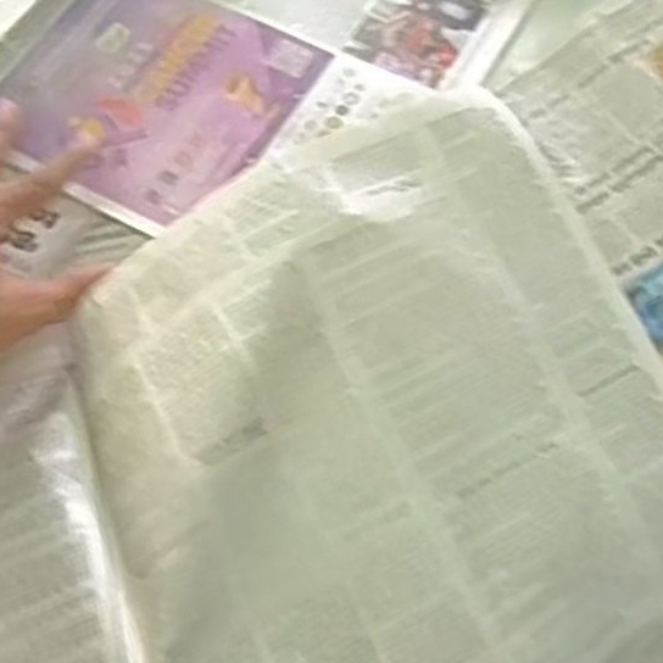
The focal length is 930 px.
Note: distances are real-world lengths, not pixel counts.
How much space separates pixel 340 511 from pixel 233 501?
0.053m

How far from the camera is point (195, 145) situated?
563 mm

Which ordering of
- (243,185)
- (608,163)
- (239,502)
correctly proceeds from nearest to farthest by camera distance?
(239,502), (243,185), (608,163)

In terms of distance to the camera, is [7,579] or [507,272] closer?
[7,579]

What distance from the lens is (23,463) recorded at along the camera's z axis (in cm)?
47.0

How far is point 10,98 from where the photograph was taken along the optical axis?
56.5 cm

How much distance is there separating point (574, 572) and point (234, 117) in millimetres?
329

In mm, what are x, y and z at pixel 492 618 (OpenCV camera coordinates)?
(79, 139, 458)

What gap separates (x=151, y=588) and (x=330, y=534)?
0.084 metres

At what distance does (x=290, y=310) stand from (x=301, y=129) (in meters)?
0.153

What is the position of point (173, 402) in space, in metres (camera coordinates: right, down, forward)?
(-0.074, 0.033, 0.442)

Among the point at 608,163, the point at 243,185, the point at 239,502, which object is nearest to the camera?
the point at 239,502

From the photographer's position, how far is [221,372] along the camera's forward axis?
1.460 ft

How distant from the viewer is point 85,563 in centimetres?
43.6

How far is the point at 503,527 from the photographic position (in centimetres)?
47.1

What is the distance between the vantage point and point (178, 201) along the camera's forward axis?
1.796 feet

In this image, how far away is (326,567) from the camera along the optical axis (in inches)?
17.38

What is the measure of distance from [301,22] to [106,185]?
0.570ft

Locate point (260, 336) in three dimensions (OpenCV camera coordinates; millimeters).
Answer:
(-34, 2, 454)

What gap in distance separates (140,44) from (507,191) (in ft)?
0.853

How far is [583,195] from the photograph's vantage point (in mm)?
547

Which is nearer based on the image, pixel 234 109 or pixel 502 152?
pixel 502 152
